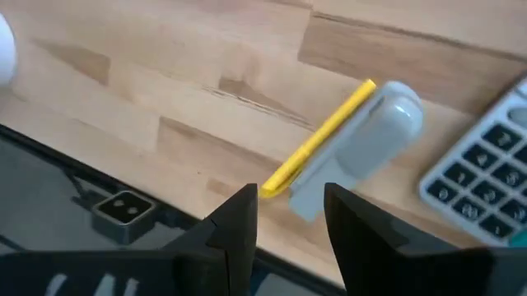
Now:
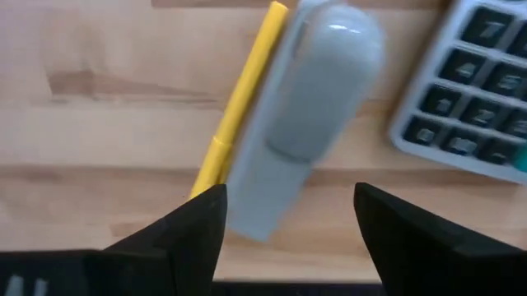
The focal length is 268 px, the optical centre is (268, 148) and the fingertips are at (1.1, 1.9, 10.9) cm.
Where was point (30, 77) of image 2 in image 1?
[210, 75]
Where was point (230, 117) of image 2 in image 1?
[317, 136]
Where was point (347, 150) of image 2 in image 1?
[384, 187]
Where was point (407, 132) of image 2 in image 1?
[430, 188]
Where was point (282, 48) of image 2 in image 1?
[364, 108]
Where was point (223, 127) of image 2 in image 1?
[311, 141]
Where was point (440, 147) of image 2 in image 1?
[453, 207]
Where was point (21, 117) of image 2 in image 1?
[193, 95]
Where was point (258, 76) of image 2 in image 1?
[344, 118]
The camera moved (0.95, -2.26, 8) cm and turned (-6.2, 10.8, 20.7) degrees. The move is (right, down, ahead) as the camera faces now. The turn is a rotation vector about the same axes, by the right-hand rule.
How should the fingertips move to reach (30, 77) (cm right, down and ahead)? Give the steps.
In image 1: (210, 75)
Lens distortion: small
Corrected for the turn = (210, 75) rotated by (6.2, -10.8, -20.7) degrees = (122, 75)
Disparity in x = 122 - 30 = 92 px
Pixels from centre = 122 - 268 = -146 px
Depth = (focal length * move right - pixels from centre * move ahead) / disparity = (268 * 0.95 - (-146) * 8) / 92 = (254.6 - (-1168)) / 92 = 1422.6 / 92 = 15.5 cm
Right of the camera ~ -14.0 cm
Down from the camera ~ -4.1 cm
From the fingertips = (right, down, depth) - fingertips = (-14.0, -4.1, 15.5) - (1.1, 1.9, 10.9) = (-15.1, -6.0, 4.6) cm
Is that point where the fingertips would close? no
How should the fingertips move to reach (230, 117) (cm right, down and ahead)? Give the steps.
In image 1: (317, 136)
Lens distortion: small
Corrected for the turn = (317, 136) rotated by (6.2, -10.8, -20.7) degrees = (255, 100)
Disparity in x = 255 - 230 = 25 px
Pixels from centre = 255 - 268 = -13 px
Depth = (focal length * move right - pixels from centre * move ahead) / disparity = (268 * 0.95 - (-13) * 8) / 25 = (254.6 - (-104)) / 25 = 358.6 / 25 = 14.3 cm
Right of the camera = (x - centre x) * depth / focal length = (230 - 268) * 14.3 / 268 = -2.0 cm
Down from the camera = (y - centre y) * depth / focal length = (117 - 148) * 14.3 / 268 = -1.7 cm
From the fingertips = (right, down, depth) - fingertips = (-2.0, -1.7, 14.3) - (1.1, 1.9, 10.9) = (-3.1, -3.6, 3.4) cm
Is that point where the fingertips would close? no
